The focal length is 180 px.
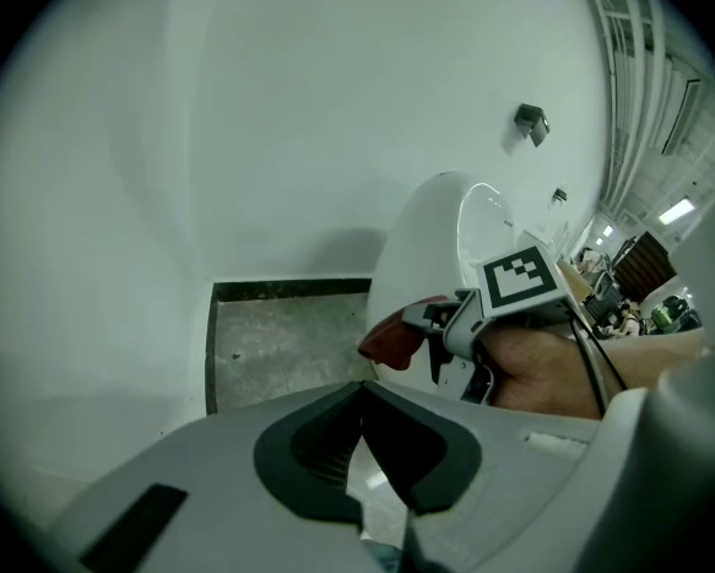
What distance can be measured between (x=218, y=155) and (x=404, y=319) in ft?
1.78

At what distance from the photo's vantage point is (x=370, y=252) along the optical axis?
726 millimetres

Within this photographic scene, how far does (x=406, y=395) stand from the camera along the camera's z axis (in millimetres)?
83

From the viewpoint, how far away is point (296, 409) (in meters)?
0.07

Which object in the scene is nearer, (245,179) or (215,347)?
(245,179)

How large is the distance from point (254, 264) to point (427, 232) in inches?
20.72

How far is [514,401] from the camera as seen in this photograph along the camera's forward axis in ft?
0.34

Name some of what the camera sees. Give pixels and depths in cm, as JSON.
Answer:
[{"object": "cloth", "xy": [389, 336], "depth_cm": 25.7}]

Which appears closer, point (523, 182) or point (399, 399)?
point (399, 399)

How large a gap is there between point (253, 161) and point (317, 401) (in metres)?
0.53

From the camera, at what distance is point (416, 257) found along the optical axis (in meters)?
0.36

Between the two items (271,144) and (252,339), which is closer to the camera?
(271,144)

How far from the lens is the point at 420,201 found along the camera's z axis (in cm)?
36.9

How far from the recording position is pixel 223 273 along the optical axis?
0.53 meters

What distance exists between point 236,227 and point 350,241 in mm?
373

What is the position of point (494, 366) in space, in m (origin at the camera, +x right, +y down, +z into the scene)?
(0.117, 0.068, 0.128)

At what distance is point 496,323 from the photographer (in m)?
0.14

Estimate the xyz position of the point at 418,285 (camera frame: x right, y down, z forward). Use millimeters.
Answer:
(120, -2, 350)
